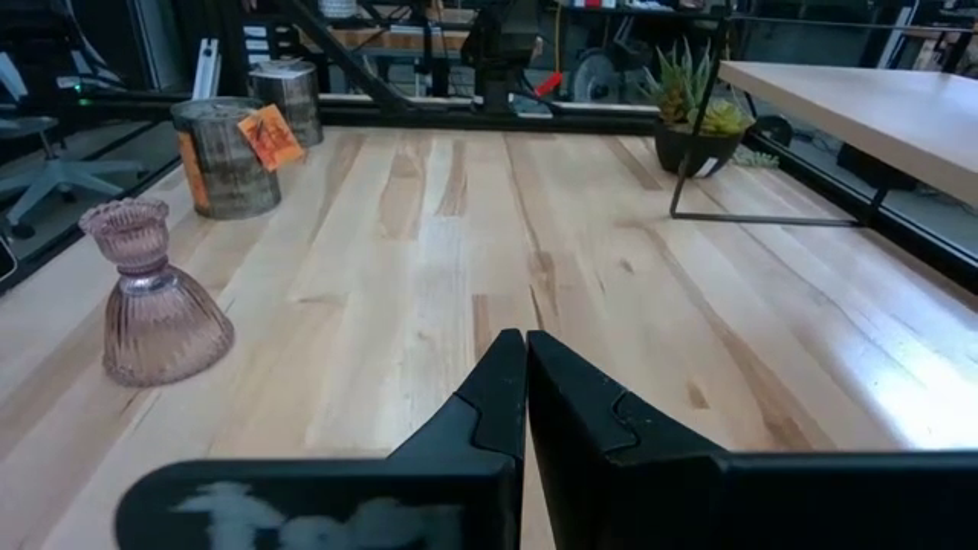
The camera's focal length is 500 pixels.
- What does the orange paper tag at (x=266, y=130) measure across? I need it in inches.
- I'd estimate 1.3 inches.
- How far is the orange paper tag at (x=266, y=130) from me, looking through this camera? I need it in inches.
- That's 16.7 inches.
